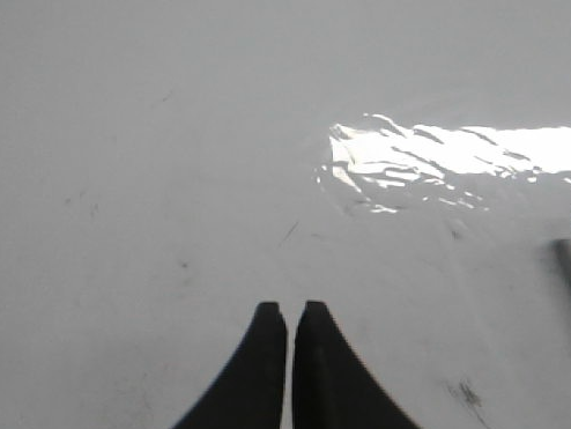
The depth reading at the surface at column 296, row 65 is 32.0 centimetres.
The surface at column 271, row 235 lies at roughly 28.5 centimetres from the camera.
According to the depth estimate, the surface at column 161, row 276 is 27.7 centimetres from the camera.
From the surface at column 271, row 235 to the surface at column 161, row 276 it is 5.6 centimetres.
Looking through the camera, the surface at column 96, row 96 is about 30.8 centimetres away.
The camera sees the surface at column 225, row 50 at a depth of 32.2 centimetres.
